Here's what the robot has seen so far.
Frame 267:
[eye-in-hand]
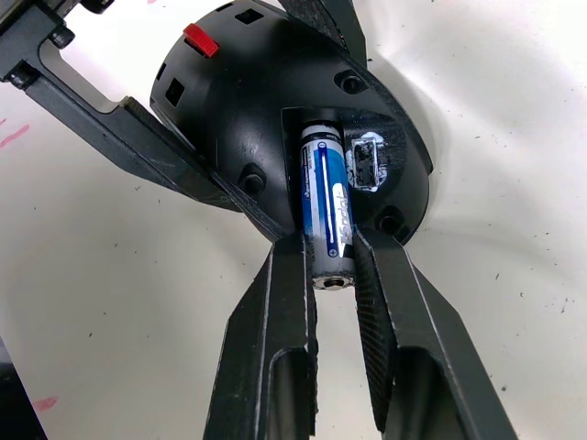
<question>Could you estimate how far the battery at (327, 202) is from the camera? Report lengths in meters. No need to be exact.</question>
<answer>about 0.10 meters</answer>
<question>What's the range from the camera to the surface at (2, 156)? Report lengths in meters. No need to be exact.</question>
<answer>about 0.16 meters</answer>
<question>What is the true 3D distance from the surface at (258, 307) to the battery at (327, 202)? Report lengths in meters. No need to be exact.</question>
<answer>about 0.04 meters</answer>
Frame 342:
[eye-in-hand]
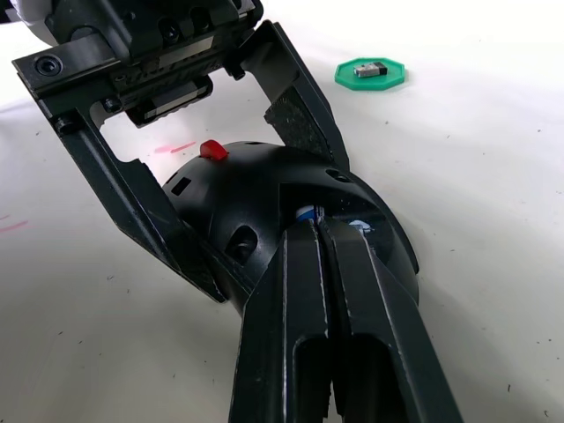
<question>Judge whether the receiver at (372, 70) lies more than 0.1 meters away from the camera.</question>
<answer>yes</answer>
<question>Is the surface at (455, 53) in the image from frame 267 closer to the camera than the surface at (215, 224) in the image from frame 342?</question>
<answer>no</answer>
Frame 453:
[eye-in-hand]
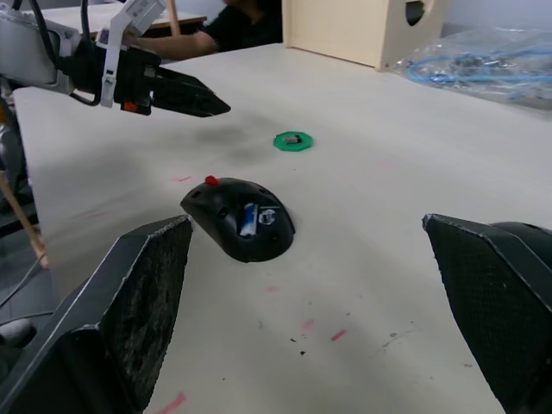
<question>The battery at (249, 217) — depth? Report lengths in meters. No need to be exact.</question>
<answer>about 0.26 meters</answer>
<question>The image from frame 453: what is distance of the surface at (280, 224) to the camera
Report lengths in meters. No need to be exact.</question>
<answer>about 0.26 meters</answer>
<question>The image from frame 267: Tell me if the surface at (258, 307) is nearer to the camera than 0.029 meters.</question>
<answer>no</answer>
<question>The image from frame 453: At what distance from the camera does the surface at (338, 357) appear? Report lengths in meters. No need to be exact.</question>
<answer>about 0.18 meters</answer>
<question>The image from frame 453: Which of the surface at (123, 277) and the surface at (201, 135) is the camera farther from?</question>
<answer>the surface at (201, 135)</answer>
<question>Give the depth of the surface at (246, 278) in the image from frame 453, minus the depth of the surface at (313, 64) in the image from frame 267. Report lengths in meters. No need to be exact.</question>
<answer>0.12 meters</answer>
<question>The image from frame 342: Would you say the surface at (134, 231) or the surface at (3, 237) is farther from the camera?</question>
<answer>the surface at (3, 237)</answer>
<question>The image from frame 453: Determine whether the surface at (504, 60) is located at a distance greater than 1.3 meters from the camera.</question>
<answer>no</answer>
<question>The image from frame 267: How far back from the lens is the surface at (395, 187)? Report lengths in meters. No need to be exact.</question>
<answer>about 0.11 meters</answer>
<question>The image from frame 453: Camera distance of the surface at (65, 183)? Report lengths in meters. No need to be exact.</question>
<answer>about 0.35 meters</answer>
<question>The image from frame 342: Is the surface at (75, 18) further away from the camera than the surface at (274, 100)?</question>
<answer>no</answer>
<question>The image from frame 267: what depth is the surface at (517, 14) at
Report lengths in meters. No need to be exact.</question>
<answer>about 0.13 meters</answer>
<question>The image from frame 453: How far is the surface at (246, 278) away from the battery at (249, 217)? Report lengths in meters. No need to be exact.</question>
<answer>about 0.05 meters</answer>
